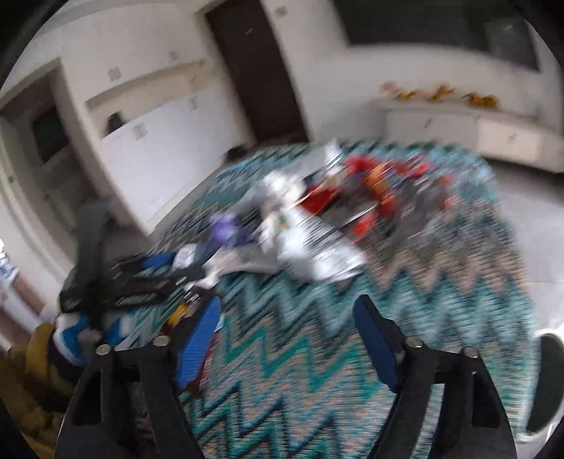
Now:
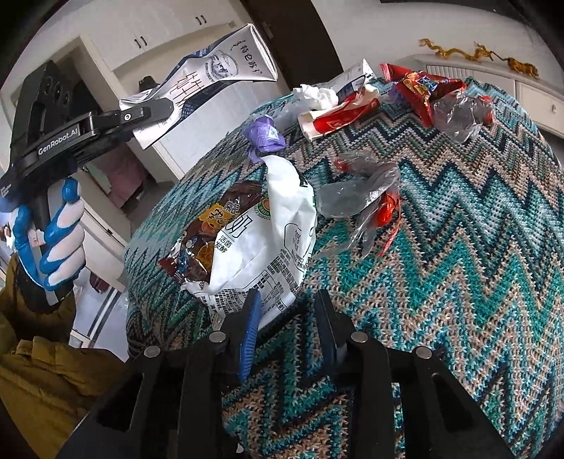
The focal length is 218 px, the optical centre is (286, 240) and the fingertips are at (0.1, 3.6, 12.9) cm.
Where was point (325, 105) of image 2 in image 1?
[290, 197]
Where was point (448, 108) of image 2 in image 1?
[408, 193]
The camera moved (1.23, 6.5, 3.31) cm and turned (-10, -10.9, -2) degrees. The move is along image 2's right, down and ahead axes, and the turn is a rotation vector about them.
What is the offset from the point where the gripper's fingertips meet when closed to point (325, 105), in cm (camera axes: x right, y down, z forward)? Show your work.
Match in image 1: (290, 197)
Lens distortion: too large to triangulate
Depth by eye ≈ 22.6 cm
Right of the camera ≈ 4.8 cm
Down from the camera ≈ -16.4 cm
From the fingertips = (right, down, depth) − fingertips = (4.8, -16.4, 22.6) − (0.1, 3.6, 12.9) = (4.7, -20.0, 9.7) cm
Between the fingers? no
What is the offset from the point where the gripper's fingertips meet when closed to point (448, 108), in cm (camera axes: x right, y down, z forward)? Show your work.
Match in image 1: (408, 193)
Lens distortion: too large to triangulate
Depth by eye ≈ 16.3 cm
Right of the camera ≈ 18.8 cm
Down from the camera ≈ -15.3 cm
From the fingertips = (right, down, depth) − fingertips = (18.8, -15.3, 16.3) − (0.1, 3.6, 12.9) = (18.7, -18.9, 3.4) cm
Between the fingers? no
